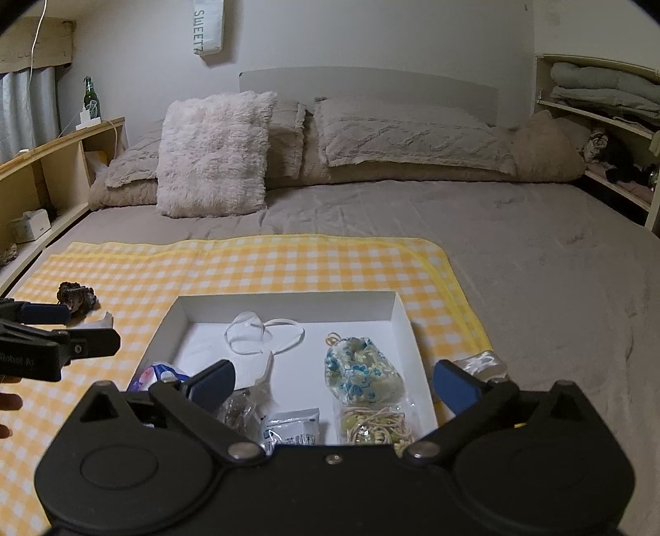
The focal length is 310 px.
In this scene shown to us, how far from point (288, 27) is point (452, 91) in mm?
748

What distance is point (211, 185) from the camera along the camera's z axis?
0.73 metres

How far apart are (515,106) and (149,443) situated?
1678 millimetres

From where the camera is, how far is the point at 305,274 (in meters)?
0.53

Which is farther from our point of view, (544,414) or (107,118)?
(107,118)

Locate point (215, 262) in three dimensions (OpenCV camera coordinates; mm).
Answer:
(-239, -47, 571)

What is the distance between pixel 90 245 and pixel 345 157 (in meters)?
0.79

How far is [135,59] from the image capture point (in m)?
0.81

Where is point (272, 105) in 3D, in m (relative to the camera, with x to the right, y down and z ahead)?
(-0.182, -0.504, 0.737)

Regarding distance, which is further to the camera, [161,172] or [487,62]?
[487,62]

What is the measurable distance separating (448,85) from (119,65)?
4.788 ft

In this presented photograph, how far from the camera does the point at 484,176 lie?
93.8cm

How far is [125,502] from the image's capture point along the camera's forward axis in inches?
1.29

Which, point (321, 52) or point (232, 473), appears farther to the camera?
point (321, 52)

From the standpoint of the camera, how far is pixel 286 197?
2.813 ft

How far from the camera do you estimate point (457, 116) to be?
0.99 metres

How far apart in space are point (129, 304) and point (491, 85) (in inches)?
62.12

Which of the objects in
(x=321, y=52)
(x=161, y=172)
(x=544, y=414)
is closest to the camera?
(x=544, y=414)

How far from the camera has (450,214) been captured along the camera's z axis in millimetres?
735

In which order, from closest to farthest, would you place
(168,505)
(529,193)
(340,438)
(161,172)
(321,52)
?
(168,505), (340,438), (161,172), (529,193), (321,52)

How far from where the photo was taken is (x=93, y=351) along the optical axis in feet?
0.49

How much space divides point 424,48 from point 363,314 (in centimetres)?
122.1

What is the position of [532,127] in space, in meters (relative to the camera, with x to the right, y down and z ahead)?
(0.867, -0.707, 1.028)
